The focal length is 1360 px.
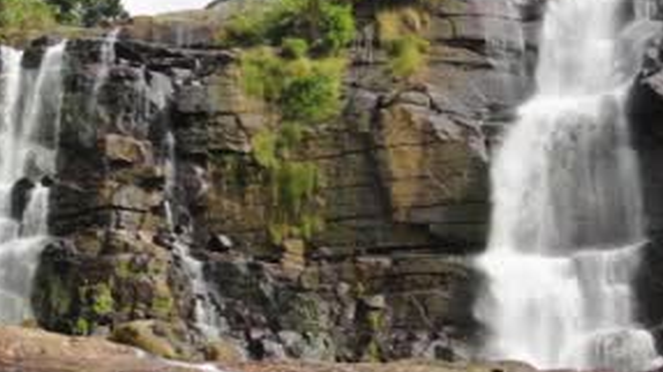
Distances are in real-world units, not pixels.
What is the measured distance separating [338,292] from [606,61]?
8193mm

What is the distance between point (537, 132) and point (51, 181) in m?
9.86

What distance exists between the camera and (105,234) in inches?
1002

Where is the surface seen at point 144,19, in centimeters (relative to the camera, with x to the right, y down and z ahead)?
(-438, -390, 3175)

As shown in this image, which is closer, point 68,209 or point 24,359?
point 24,359

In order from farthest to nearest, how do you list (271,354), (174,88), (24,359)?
(174,88)
(271,354)
(24,359)

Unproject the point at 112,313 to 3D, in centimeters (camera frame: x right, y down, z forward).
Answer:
(-388, 225, 2392)

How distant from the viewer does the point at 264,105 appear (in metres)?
29.3

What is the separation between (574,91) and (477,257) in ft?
16.8

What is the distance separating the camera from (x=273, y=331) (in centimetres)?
2536

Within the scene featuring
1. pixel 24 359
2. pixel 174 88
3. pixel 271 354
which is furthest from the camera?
pixel 174 88

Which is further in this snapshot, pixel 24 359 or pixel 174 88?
pixel 174 88

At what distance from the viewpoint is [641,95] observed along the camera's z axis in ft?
91.4

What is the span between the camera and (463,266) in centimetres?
2624

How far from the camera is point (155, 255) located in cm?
2522

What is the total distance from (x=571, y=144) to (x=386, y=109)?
378cm

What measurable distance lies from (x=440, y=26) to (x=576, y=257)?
282 inches

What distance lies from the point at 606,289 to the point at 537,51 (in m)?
7.05

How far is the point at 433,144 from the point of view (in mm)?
27710

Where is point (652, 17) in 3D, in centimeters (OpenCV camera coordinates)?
(694, -366, 3041)

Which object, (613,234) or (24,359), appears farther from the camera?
(613,234)

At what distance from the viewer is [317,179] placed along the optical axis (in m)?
28.1

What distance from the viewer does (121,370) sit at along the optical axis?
16.3 metres
